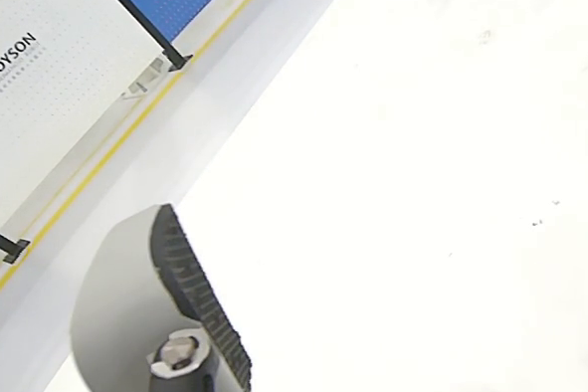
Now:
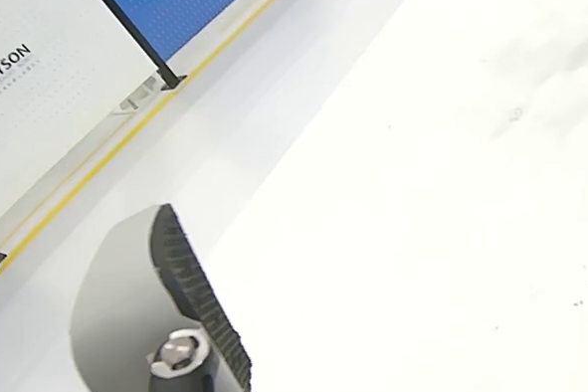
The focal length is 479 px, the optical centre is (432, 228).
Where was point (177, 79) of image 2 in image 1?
[183, 59]
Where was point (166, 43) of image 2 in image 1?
[170, 23]
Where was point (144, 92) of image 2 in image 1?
[152, 74]
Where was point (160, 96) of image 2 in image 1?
[168, 77]
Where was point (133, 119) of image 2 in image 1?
[143, 102]
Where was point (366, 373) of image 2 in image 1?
[316, 309]
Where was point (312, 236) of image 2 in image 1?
[275, 179]
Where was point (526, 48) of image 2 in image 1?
out of view
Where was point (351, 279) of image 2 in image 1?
[308, 217]
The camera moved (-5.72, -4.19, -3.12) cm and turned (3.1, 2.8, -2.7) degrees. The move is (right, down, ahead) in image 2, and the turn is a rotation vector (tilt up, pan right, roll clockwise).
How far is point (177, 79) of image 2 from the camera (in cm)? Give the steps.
In image 1: (183, 59)
Lens distortion: too large to triangulate
Depth by eye ≈ 304.4 cm
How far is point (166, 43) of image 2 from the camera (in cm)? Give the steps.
In image 1: (170, 23)
Lens distortion: too large to triangulate
Depth by eye ≈ 302.5 cm
